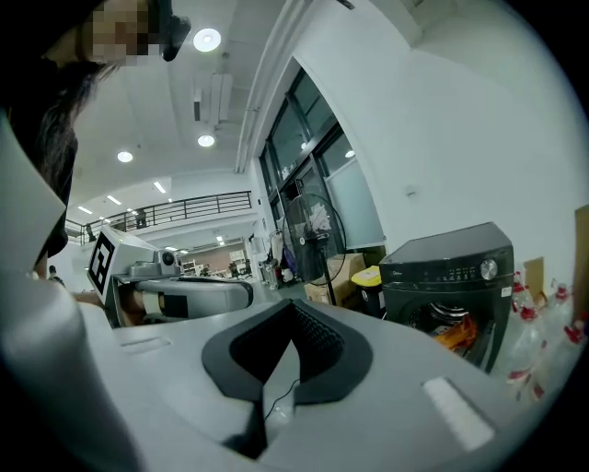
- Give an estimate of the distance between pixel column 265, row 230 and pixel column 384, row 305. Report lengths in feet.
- 13.4 feet
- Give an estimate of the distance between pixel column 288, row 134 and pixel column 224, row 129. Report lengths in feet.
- 7.6 feet
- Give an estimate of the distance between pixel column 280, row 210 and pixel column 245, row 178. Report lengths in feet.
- 8.4 feet
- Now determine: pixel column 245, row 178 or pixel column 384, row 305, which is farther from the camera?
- pixel column 245, row 178
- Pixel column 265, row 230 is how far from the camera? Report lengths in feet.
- 15.4 feet
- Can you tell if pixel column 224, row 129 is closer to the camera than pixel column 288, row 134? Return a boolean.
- false
